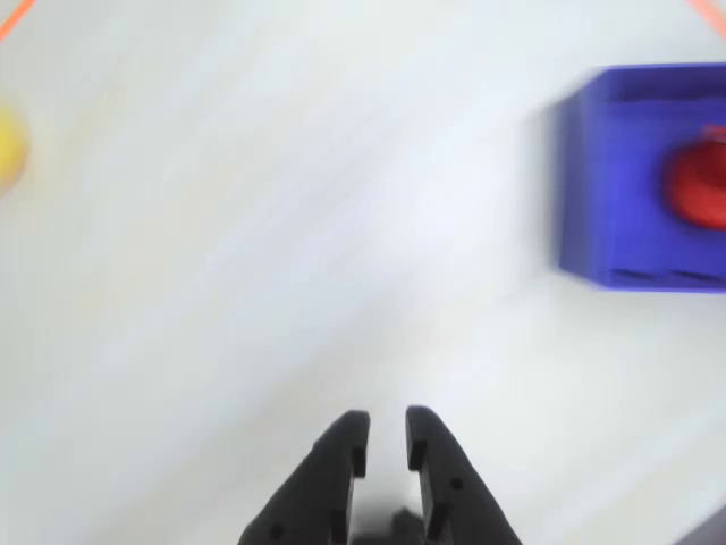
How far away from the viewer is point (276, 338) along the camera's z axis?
294 mm

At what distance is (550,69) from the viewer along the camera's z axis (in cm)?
30.2

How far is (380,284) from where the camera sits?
293mm

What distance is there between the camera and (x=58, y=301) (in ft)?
1.027

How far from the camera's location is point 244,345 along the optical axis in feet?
0.967

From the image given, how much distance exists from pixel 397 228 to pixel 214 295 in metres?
0.148

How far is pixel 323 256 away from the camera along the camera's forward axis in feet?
0.980

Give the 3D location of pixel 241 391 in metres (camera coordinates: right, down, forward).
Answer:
(-0.067, 0.069, 0.291)

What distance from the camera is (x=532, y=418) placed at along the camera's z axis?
0.273 metres

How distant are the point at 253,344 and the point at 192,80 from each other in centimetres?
22.2

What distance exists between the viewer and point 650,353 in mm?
274

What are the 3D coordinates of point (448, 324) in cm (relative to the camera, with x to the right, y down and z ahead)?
(8.5, 1.9, 28.6)

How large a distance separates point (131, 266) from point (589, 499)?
37.0cm

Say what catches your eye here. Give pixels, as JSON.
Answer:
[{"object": "red duck", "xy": [699, 189]}, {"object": "box", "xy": [617, 170]}]

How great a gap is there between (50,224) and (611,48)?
1.517 feet
